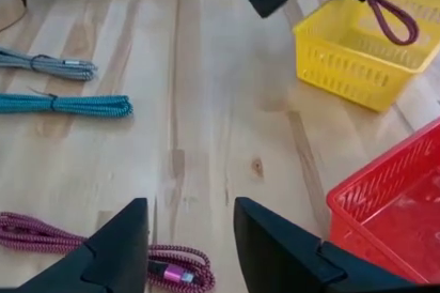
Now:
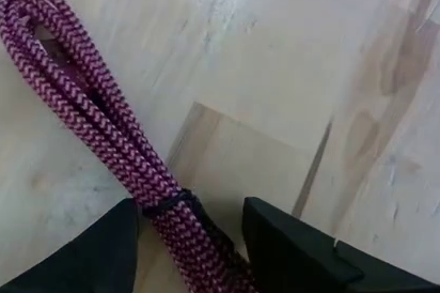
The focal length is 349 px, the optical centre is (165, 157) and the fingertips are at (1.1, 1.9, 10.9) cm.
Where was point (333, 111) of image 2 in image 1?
[155, 193]
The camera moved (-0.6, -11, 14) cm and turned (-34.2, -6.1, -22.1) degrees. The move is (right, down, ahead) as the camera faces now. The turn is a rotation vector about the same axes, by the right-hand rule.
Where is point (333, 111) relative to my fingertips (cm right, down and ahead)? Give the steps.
Match in image 1: (155, 193)
Lens distortion: small
Corrected for the turn = (155, 193) rotated by (34.2, 6.1, 22.1) degrees = (224, -25)
Parallax in y = -25 - 111 = -136 px
Pixels from centre = -25 - 157 = -182 px
Depth = (focal length * move down - pixels from centre * move ahead) / parallax = (349 * (-11) - (-182) * 14) / (-136) = (-3839 - (-2548)) / (-136) = -1291 / (-136) = 9.5 cm
Right of the camera = (x - centre x) * depth / focal length = (333 - 165) * 9.5 / 349 = 4.6 cm
Down from the camera = (y - centre y) * depth / focal length = (111 - 157) * 9.5 / 349 = -1.3 cm
From the fingertips = (right, down, depth) - fingertips = (4.6, -1.3, 9.5) - (1.1, 1.9, 10.9) = (3.5, -3.2, -1.4) cm
Would the fingertips close on that exact spot? no
